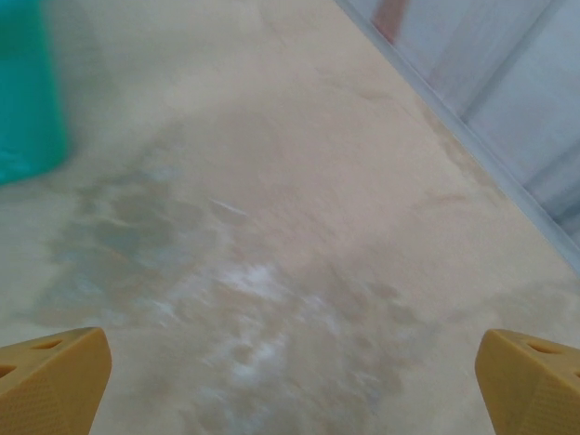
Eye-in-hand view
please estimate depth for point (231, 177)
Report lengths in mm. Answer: 190 mm
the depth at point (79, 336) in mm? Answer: 85 mm
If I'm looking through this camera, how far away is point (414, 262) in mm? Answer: 182 mm
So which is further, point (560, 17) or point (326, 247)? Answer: point (560, 17)
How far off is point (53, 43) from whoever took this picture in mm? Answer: 217 mm
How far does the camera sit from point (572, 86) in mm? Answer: 225 mm
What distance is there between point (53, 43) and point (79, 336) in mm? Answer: 209 mm
